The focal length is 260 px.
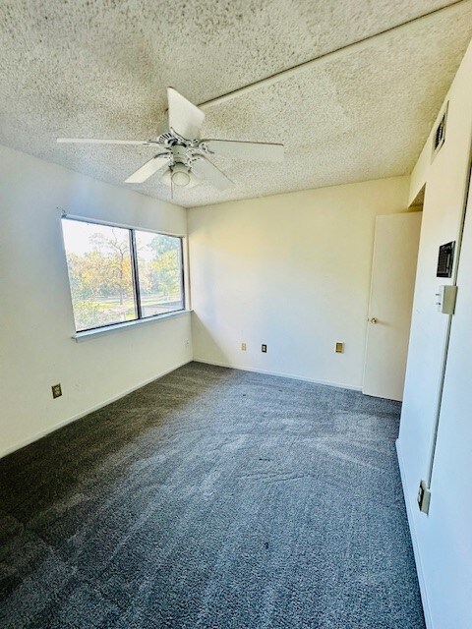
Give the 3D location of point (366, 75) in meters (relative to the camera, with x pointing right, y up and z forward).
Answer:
(0.64, 1.17, 1.26)

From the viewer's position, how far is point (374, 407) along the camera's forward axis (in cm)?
270

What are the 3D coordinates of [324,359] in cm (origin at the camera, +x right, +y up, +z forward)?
(111, -56, 321)

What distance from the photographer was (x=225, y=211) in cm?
356

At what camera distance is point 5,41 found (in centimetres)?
105

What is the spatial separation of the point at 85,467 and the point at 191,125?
235 centimetres

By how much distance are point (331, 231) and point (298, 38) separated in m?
2.10

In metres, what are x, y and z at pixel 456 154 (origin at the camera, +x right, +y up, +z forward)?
(0.97, 0.70, 1.14)

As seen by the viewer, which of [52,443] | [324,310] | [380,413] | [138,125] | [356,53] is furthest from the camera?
[324,310]

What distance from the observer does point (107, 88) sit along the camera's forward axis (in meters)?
1.33

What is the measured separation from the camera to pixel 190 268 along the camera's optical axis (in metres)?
3.97

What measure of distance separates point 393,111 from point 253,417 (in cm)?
257

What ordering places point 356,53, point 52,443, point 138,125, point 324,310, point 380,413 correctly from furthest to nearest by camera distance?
point 324,310 → point 380,413 → point 52,443 → point 138,125 → point 356,53

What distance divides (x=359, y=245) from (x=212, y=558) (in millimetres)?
2948

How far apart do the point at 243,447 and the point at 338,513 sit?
808 mm

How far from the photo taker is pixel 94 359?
8.84ft

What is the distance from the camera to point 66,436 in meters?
2.27

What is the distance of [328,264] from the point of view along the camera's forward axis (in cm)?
305

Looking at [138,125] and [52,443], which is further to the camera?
[52,443]

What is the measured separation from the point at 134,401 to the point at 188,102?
2.77 m

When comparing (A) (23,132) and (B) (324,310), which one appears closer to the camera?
(A) (23,132)

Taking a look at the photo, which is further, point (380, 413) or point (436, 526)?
point (380, 413)

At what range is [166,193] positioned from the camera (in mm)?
3105
